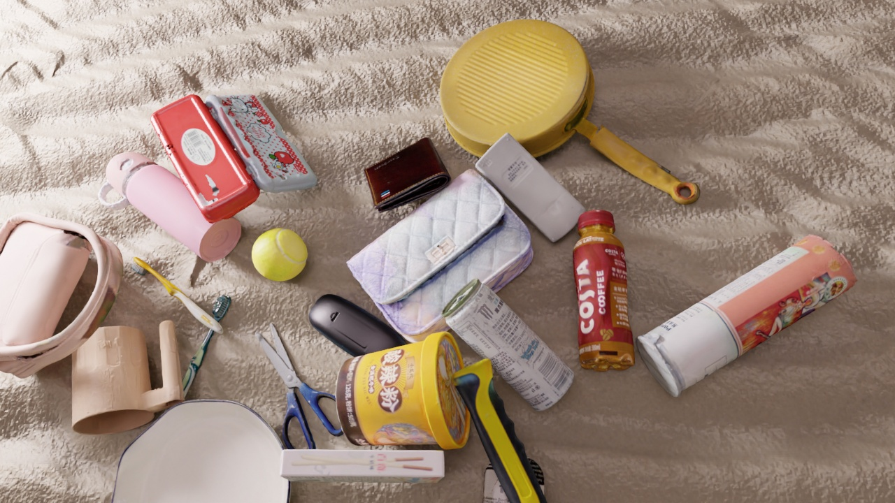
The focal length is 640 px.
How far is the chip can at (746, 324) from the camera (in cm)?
66.3
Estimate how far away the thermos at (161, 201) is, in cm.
83.2
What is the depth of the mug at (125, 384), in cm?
74.7
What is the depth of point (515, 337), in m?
0.640
